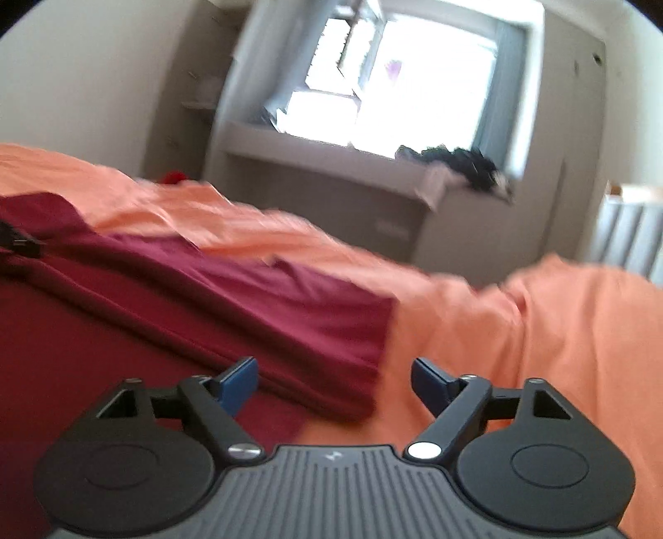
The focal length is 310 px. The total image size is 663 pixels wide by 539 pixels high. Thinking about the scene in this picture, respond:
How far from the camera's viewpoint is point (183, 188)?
0.71 meters

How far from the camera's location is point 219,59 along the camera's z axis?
186.7 cm

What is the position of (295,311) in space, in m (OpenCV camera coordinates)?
(-0.035, 0.022, 0.265)

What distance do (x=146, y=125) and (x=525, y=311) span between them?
2.30 meters

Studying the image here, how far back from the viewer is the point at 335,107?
221.3 cm

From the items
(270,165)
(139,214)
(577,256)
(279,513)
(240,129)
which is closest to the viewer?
(279,513)

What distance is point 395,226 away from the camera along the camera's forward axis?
2.21m

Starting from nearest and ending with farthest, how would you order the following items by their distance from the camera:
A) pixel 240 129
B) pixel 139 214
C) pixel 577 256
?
pixel 139 214 < pixel 577 256 < pixel 240 129

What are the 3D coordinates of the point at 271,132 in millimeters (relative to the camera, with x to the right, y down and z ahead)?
(-401, -965, 1728)

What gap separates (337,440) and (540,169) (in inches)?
75.08

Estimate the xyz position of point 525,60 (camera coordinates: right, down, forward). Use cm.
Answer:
(147.3, -174.9, 152.9)

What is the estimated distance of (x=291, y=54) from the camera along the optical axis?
75.59 inches

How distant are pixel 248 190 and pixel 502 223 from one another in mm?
1834

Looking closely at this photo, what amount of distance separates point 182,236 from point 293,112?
2.25 metres

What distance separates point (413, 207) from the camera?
2.13 m

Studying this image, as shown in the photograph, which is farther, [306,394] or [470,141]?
[470,141]

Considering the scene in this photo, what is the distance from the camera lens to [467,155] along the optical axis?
1544 mm

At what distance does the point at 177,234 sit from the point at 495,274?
169.2 cm

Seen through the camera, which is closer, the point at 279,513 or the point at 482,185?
the point at 279,513

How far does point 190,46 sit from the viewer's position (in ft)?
5.09

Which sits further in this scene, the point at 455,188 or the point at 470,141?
the point at 470,141

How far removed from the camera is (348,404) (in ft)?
0.61

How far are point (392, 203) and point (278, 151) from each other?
905 millimetres
